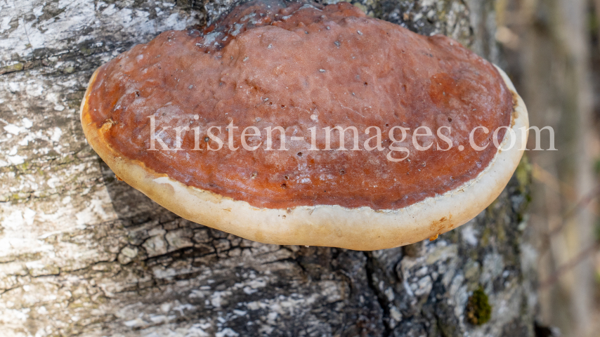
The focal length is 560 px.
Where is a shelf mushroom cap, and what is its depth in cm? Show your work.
Pixel: (309, 124)
Edge pixels: (81, 107), (523, 142)
Apparent size = sqrt((523 - 81)^2 + (142 - 107)^2) = 443 px
Physical size: about 18.0 cm
Depth = focal length * physical size / apparent size = 560 * 18.0 / 443 = 22.8 cm
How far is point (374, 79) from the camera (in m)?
0.238
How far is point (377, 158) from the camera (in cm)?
22.4
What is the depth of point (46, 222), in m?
0.263
